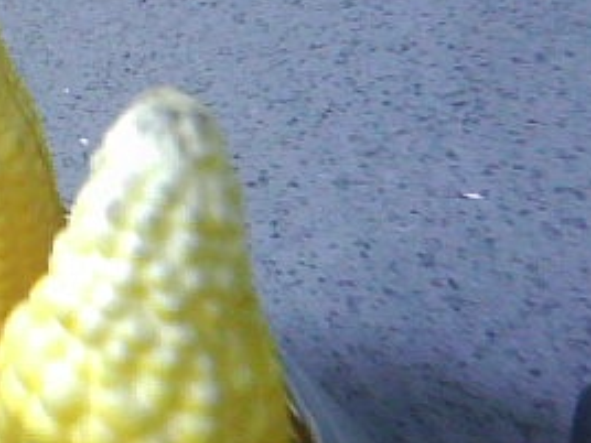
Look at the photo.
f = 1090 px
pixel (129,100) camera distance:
44.7 centimetres
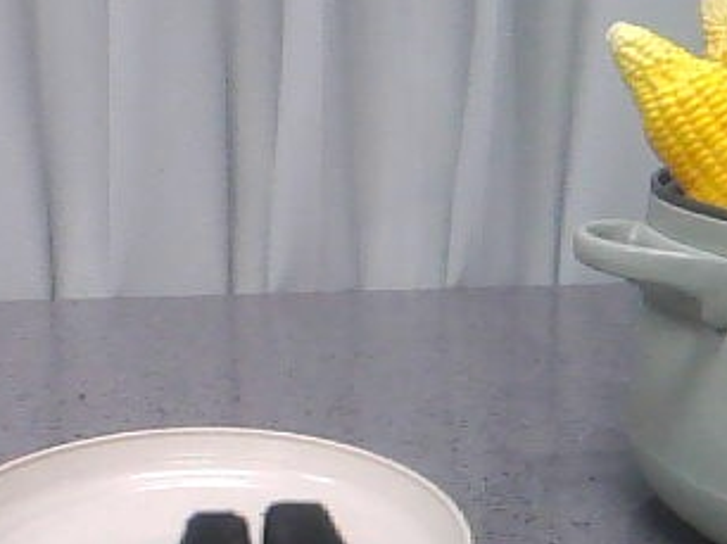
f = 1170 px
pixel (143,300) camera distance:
83.9 centimetres
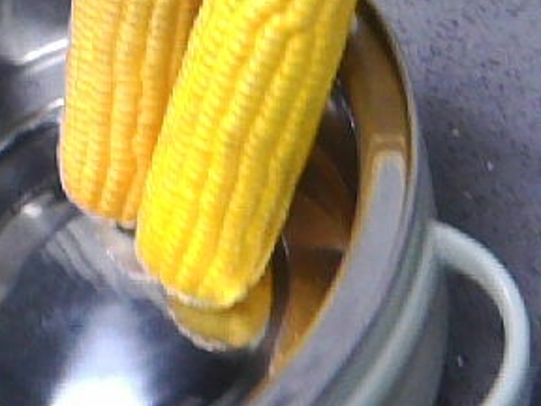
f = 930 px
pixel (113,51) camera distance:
31.6 centimetres
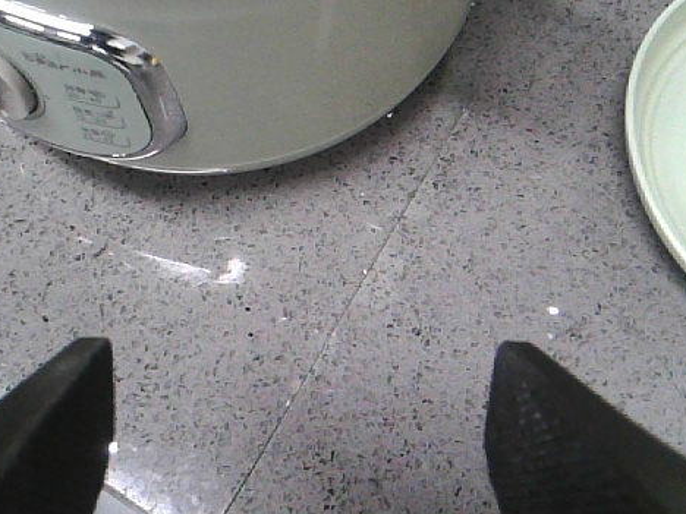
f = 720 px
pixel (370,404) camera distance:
29.6 centimetres
